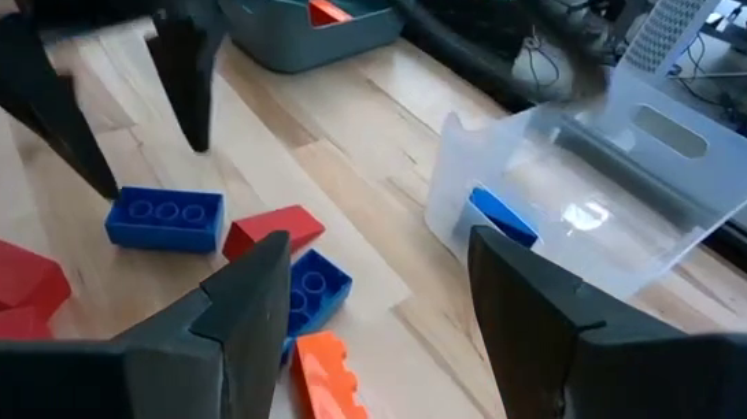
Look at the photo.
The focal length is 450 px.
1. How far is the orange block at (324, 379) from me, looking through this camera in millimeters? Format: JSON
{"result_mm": 201}
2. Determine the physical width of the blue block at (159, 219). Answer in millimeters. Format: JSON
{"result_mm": 37}
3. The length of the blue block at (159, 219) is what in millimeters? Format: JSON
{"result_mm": 65}
